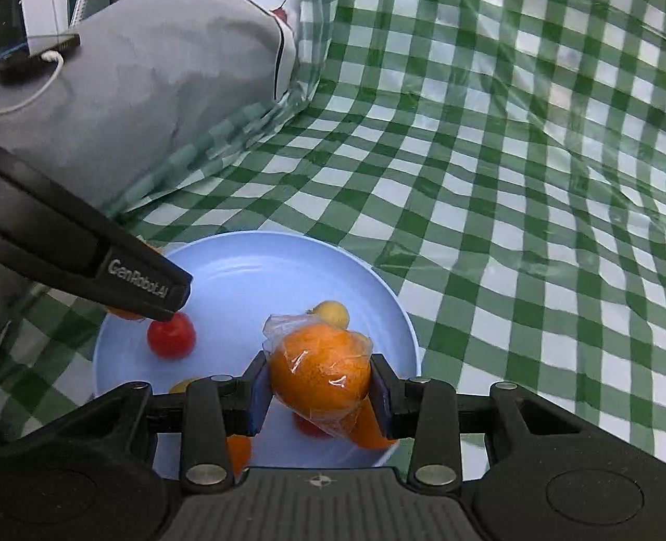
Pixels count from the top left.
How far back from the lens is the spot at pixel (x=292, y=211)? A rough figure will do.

about 33 cm

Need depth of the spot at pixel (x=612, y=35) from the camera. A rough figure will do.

about 35 cm

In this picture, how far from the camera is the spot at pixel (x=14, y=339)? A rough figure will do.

about 21 cm

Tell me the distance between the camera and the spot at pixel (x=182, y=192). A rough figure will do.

about 35 cm

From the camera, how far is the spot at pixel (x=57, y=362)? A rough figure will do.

about 21 cm

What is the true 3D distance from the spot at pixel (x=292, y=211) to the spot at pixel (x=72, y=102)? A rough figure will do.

about 21 cm

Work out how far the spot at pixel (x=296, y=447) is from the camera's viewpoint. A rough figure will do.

about 20 cm

